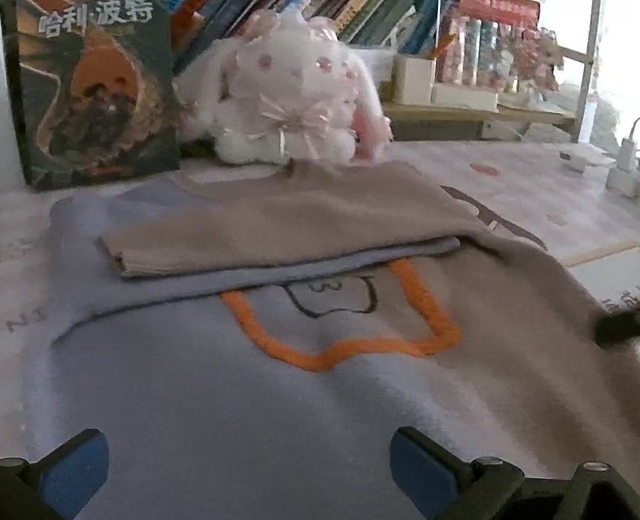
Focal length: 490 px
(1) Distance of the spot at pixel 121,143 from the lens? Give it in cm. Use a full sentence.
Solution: The spot at pixel 121,143 is at a depth of 47cm.
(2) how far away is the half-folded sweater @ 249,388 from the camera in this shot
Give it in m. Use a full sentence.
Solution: The range from the camera to the half-folded sweater @ 249,388 is 0.24m.
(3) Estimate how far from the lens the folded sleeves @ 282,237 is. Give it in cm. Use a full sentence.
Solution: The distance between the lens and the folded sleeves @ 282,237 is 37cm.
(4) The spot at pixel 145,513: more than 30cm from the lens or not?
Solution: No
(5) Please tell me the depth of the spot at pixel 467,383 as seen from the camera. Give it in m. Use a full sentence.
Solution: From where the picture was taken, the spot at pixel 467,383 is about 0.26m away.
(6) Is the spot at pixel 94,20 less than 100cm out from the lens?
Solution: Yes
